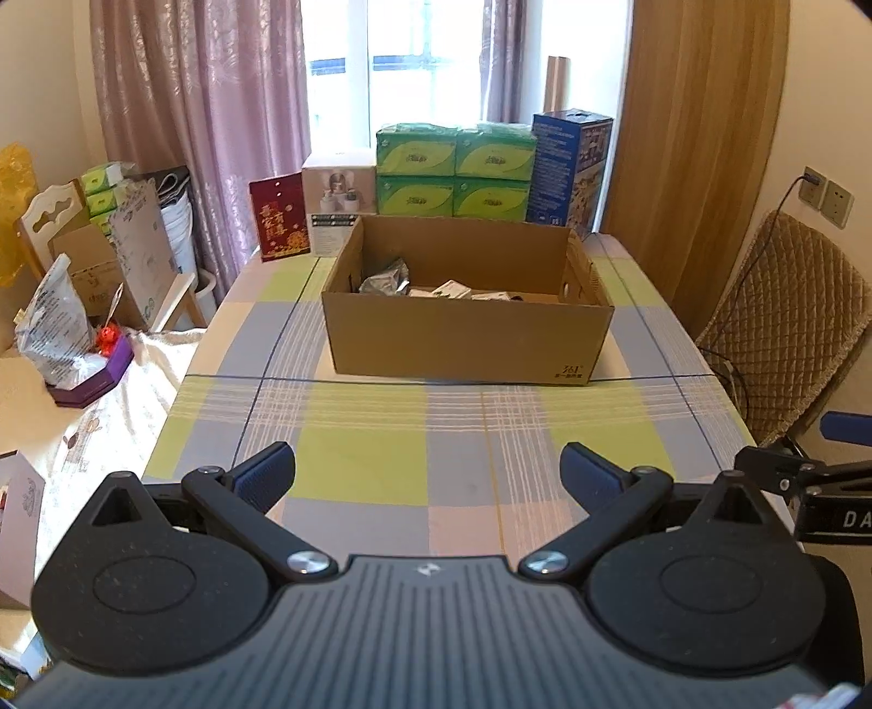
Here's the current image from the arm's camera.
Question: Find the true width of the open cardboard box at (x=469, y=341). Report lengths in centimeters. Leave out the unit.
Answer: 32.0

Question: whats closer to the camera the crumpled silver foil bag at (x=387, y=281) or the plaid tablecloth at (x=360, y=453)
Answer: plaid tablecloth

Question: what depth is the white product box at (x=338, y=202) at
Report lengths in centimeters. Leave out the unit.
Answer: 65.3

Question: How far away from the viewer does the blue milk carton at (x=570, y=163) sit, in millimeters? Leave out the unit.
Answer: 604

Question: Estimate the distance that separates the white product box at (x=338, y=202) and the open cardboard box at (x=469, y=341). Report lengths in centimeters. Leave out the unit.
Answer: 36.4

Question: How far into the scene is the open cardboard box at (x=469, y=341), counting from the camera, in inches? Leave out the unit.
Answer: 18.1

